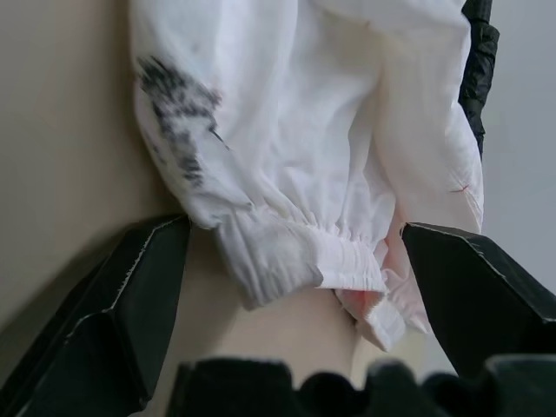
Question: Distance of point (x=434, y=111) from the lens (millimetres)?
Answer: Its depth is about 129 millimetres.

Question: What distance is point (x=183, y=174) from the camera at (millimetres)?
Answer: Depth: 75 millimetres.

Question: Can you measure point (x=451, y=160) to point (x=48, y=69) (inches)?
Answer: Roughly 5.7 inches.

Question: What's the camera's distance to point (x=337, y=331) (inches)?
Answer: It's roughly 7.7 inches from the lens.

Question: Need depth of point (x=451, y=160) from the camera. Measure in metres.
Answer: About 0.147 metres from the camera.

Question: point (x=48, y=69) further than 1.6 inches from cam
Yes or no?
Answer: yes

